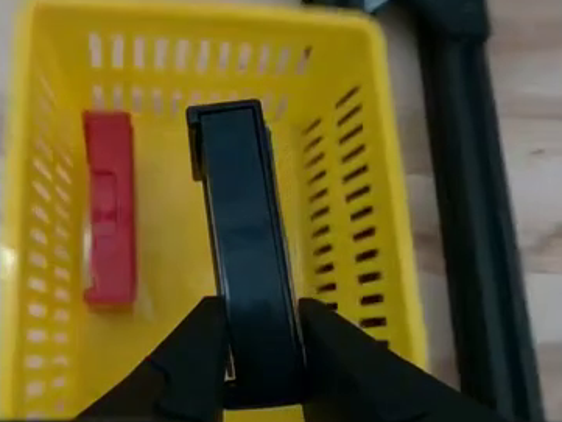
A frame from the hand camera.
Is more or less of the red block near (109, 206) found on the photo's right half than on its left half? less
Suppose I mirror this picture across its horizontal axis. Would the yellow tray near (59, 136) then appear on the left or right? left
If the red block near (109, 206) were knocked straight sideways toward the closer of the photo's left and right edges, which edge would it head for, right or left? left
